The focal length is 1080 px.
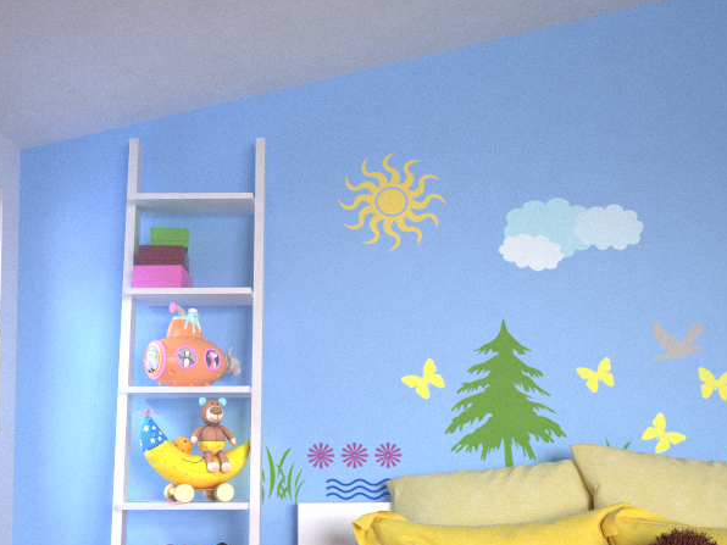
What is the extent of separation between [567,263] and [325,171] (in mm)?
761

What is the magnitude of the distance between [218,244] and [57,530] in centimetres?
95

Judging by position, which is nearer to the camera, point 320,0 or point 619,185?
point 320,0

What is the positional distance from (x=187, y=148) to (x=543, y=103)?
3.48 feet

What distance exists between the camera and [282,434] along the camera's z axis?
308 cm

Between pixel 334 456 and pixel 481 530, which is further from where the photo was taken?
pixel 334 456

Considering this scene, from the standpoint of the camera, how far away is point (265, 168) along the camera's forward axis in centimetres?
314

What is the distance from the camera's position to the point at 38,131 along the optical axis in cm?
310

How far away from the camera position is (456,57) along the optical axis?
328cm

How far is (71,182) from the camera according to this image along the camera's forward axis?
320cm

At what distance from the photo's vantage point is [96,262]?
124 inches

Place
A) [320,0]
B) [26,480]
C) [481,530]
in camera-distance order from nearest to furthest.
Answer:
[481,530] < [320,0] < [26,480]

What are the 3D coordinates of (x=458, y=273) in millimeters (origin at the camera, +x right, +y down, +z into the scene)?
(276, 5, 3172)

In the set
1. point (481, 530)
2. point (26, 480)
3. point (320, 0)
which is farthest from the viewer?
point (26, 480)

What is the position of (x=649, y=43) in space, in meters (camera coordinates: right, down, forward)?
(0.85, -0.68, 3.30)

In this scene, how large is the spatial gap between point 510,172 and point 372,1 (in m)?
0.70

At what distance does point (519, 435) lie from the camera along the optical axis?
10.1 ft

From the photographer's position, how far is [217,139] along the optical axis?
323 cm

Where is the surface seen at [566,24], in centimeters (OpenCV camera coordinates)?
(60, -73, 331)

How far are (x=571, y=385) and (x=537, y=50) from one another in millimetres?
1003

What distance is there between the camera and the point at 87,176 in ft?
10.5

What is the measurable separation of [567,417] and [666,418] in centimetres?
28
